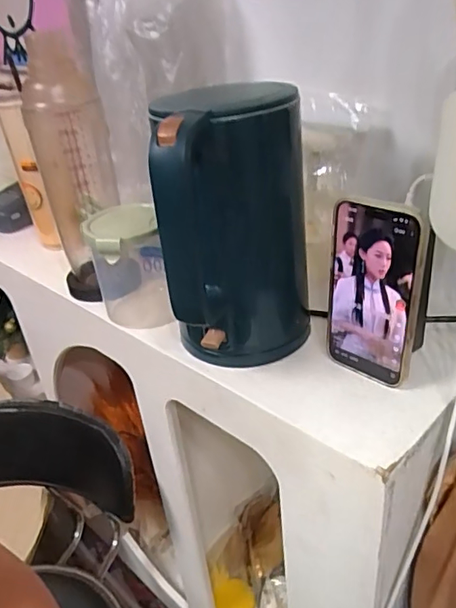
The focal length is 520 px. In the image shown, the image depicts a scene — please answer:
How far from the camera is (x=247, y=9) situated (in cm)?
60.0

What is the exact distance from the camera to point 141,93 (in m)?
0.61

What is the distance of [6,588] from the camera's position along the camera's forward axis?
265mm

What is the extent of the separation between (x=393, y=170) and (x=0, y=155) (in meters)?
0.77

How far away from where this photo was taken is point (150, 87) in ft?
2.04

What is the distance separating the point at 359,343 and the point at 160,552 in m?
0.73

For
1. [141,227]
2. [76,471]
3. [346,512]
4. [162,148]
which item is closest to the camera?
[162,148]

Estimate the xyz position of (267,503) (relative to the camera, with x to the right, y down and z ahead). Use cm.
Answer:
(6.8, 34.2, 88.7)

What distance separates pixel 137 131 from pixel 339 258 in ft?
1.07

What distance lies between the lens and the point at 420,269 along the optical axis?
41.5 centimetres

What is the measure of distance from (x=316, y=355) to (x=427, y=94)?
0.27 metres

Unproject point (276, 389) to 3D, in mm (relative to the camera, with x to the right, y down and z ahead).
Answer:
(44, 79, 481)

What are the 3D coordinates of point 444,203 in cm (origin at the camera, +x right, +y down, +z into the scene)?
(15.7, -7.3, 38.3)

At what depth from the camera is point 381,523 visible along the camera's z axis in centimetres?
41.3

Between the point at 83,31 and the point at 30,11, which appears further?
the point at 30,11

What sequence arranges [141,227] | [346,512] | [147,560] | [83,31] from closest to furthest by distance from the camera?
[346,512], [141,227], [83,31], [147,560]

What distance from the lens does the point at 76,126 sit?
21.89 inches

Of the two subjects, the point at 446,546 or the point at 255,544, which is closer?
the point at 446,546

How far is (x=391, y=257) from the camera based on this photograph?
41.9cm

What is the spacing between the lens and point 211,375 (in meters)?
0.50

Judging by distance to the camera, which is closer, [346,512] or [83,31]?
[346,512]

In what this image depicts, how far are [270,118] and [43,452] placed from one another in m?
0.69

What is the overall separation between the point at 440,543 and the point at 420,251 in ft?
0.90
